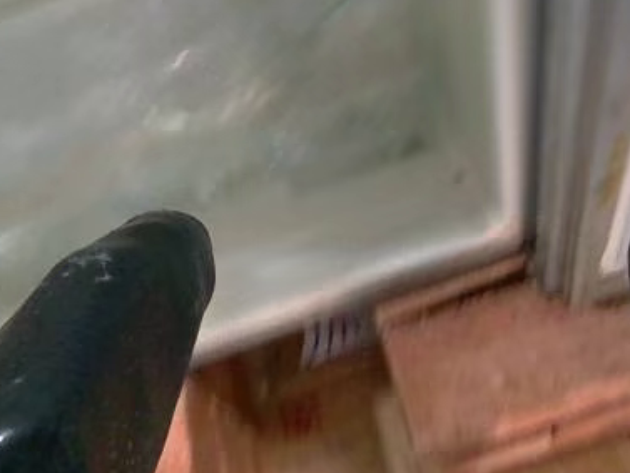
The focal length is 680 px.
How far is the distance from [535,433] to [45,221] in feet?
1.148

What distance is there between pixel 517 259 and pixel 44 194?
0.997 ft

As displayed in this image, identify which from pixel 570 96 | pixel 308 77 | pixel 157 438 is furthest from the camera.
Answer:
pixel 308 77

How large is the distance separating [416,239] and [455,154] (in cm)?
6.3

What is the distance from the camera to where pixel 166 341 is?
3.29 inches

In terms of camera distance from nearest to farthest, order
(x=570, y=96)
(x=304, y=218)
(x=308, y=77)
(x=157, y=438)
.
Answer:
1. (x=157, y=438)
2. (x=570, y=96)
3. (x=308, y=77)
4. (x=304, y=218)

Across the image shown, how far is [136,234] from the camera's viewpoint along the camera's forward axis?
87 millimetres

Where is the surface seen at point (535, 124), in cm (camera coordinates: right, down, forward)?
(10.3, -5.2, 31.2)

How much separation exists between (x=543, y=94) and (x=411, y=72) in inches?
6.08

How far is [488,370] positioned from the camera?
1.524 feet

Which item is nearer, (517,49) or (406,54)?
(517,49)

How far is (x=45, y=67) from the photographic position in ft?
1.175

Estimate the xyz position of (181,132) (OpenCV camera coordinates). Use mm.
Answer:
(-79, -62, 419)

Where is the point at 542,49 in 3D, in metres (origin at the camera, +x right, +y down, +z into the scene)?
(0.089, -0.074, 0.261)

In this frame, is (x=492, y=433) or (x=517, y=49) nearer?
(x=517, y=49)

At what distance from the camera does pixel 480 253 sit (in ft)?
1.497

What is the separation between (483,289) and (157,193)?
233 mm

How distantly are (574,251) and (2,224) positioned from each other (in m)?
0.348

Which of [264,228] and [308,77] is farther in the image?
[264,228]

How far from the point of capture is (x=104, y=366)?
0.068 metres

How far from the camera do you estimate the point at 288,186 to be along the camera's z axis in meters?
0.486

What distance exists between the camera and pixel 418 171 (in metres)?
0.489

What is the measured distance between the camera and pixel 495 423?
17.65 inches
